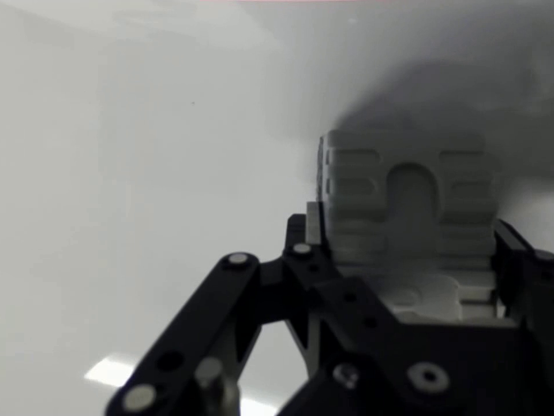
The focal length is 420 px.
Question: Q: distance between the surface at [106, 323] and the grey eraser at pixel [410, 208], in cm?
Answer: 19.7 centimeters

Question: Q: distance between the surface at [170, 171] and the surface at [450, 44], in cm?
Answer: 13.4 centimeters

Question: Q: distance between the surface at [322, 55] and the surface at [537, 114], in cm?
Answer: 9.0 centimeters

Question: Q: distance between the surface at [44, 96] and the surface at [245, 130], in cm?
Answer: 9.3 centimeters

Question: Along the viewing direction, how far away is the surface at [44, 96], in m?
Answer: 0.197 meters

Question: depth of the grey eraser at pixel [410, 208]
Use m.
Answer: 0.142 meters

